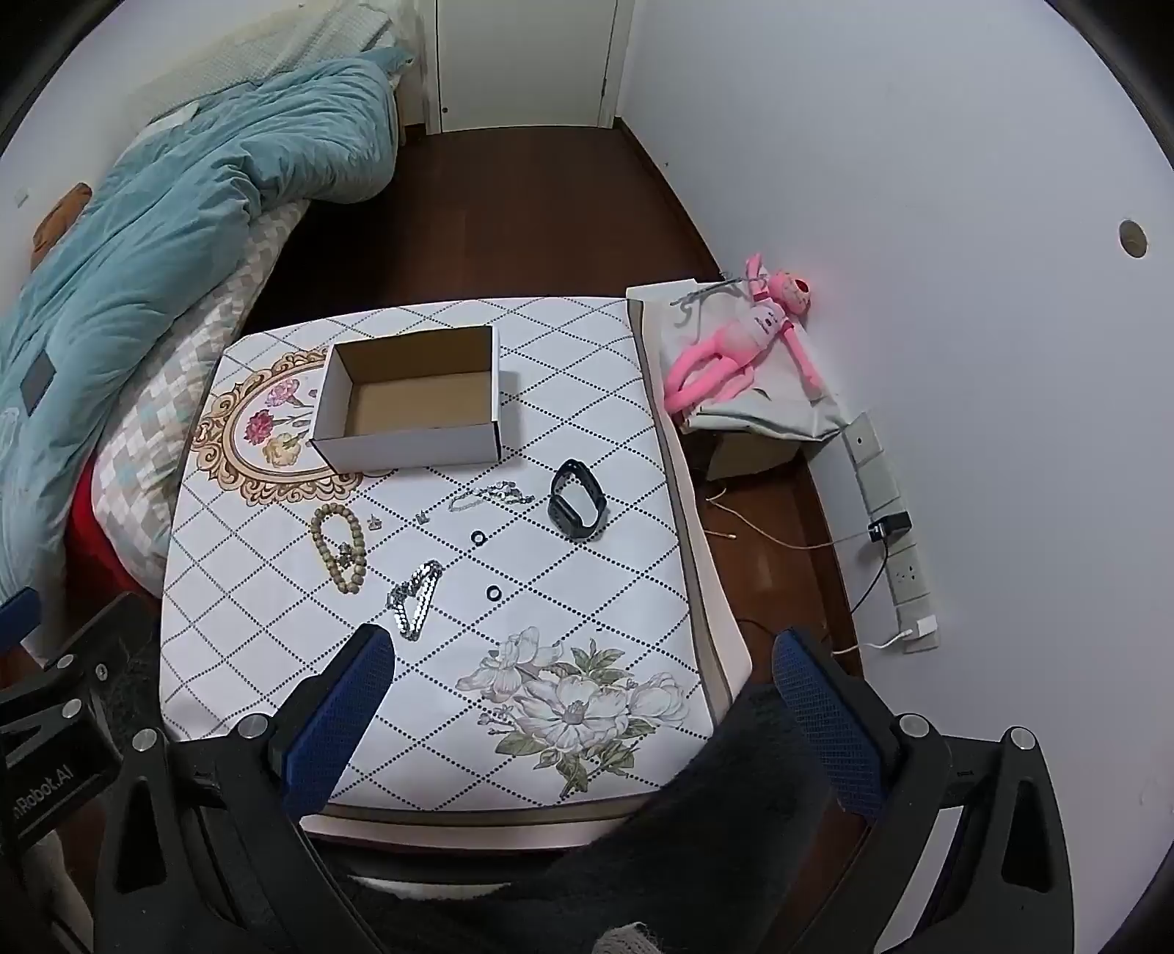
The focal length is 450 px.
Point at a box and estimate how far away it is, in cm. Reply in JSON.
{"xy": [413, 398], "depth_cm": 46.0}
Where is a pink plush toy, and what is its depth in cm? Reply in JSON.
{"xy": [727, 356], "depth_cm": 85.7}
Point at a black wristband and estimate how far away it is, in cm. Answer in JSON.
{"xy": [564, 514], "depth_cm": 41.0}
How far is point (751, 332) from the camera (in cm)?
81.5
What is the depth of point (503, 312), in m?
0.525
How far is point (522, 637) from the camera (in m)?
0.379
